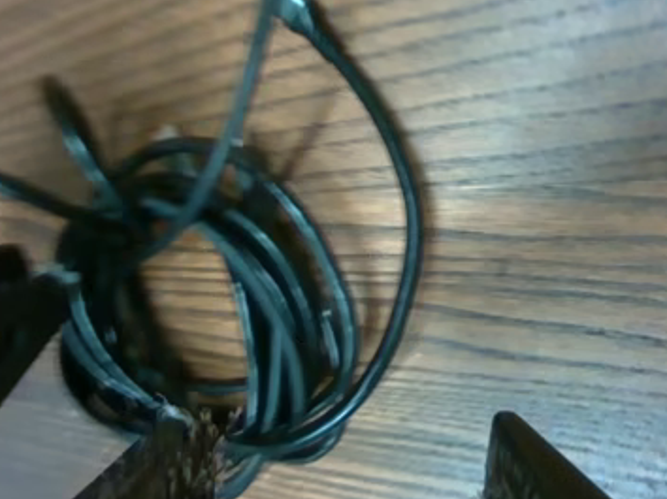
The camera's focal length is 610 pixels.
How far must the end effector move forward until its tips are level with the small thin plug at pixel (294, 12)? approximately 11cm
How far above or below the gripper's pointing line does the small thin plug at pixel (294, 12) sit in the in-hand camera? up: 5cm
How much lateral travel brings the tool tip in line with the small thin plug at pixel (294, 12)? left: 2cm
